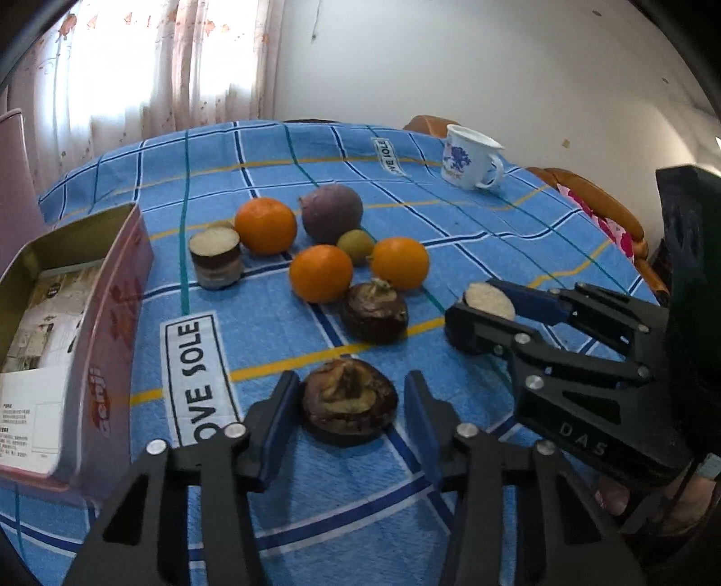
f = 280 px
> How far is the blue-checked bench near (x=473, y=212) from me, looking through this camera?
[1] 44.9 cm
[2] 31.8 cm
[2]
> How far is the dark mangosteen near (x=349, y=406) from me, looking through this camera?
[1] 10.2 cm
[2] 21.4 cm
[1]
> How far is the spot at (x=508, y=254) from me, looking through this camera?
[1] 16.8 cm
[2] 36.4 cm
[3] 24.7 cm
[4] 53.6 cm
[3]
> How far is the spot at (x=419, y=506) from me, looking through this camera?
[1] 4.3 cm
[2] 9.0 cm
[2]
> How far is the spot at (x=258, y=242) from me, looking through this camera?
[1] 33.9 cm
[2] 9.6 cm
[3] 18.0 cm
[3]
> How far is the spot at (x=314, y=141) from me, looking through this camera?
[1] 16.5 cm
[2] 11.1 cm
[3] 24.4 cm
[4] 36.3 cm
[4]
